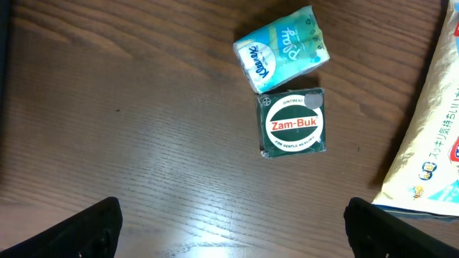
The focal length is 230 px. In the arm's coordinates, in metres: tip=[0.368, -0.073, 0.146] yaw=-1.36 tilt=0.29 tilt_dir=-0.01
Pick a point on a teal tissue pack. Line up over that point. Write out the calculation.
Teal tissue pack: pixel (281, 51)
Spot straight below the gripper: (221, 136)
Offset right in the picture: about 0.051 m
Offset up in the picture: about 0.082 m
Picture right, in the arm's axes = (cos(yaw), sin(yaw)) = (cos(-1.36), sin(-1.36)) = (0.209, -0.978)
Picture up, in the arm's axes = (-sin(yaw), cos(yaw)) = (0.978, 0.209)
Move = offset right * picture right + offset up * picture up = 0.051 * (0.209, -0.978) + 0.082 * (0.978, 0.209) = (0.091, -0.033) m
Target = tip + move = (0.368, -0.073) + (0.091, -0.033) = (0.459, -0.106) m
Length of the move = sqrt(0.091^2 + (-0.033)^2) = 0.097 m
Lined up already (within 0.02 m)? 0.097 >= 0.02, so no
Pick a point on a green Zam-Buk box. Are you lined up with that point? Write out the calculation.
Green Zam-Buk box: pixel (290, 115)
Spot straight below the gripper: (221, 136)
Offset right in the picture: about 0.066 m
Offset up in the picture: about 0.025 m
Picture right, in the arm's axes = (cos(yaw), sin(yaw)) = (cos(-1.36), sin(-1.36)) = (0.209, -0.978)
Picture up, in the arm's axes = (-sin(yaw), cos(yaw)) = (0.978, 0.209)
Move = offset right * picture right + offset up * picture up = 0.066 * (0.209, -0.978) + 0.025 * (0.978, 0.209) = (0.038, -0.059) m
Target = tip + move = (0.368, -0.073) + (0.038, -0.059) = (0.406, -0.132) m
Length of the move = sqrt(0.038^2 + (-0.059)^2) = 0.070 m
Lined up (within 0.02 m)? 0.070 >= 0.02, so no
